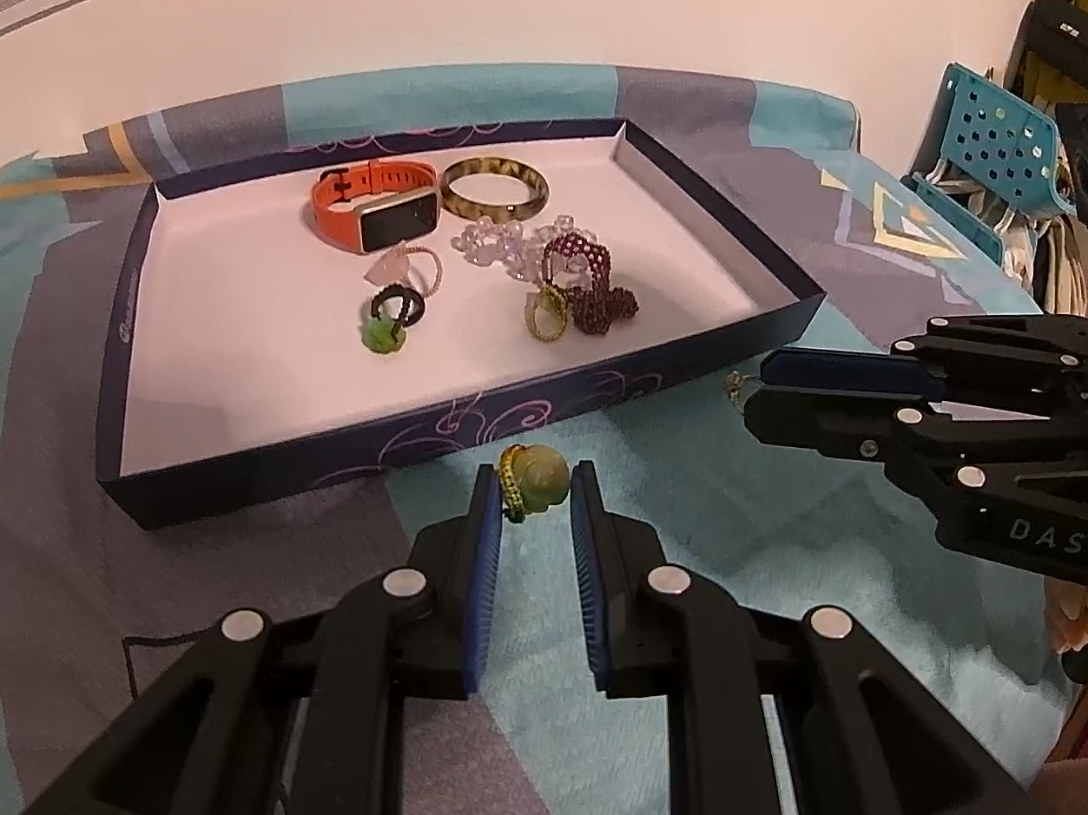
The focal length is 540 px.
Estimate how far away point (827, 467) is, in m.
0.194
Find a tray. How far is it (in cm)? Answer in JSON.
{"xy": [285, 469], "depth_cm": 14.6}
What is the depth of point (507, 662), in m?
0.133
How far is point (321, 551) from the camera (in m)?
0.148
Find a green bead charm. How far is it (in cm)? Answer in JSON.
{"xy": [532, 479], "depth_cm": 12.2}
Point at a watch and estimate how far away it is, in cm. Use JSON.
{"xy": [372, 206], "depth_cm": 23.0}
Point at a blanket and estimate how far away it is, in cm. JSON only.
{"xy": [282, 557], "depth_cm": 14.4}
